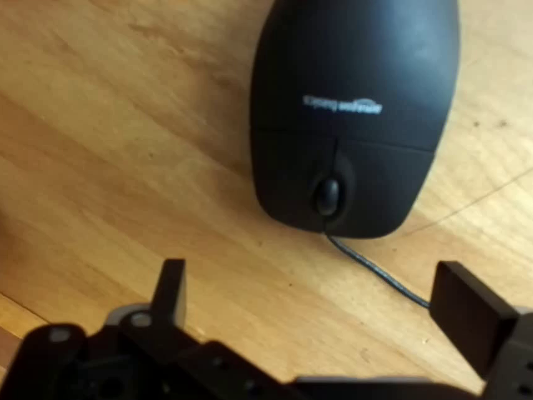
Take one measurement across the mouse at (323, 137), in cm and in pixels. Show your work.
Physical size ~ 5.7 cm
Endpoints: (249, 128), (436, 152)
Size in pixels = sqrt((436 - 249)**2 + (152 - 128)**2) = 189 px
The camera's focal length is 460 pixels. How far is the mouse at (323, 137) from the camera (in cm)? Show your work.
Depth = focal length * physical size / size in pixels = 460 * 5.7 / 189 = 13.9 cm
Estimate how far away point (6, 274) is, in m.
0.272
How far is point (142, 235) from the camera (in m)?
0.224
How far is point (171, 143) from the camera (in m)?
0.193
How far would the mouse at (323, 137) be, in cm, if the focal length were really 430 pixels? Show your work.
Depth = focal length * physical size / size in pixels = 430 * 5.7 / 189 = 13.0 cm
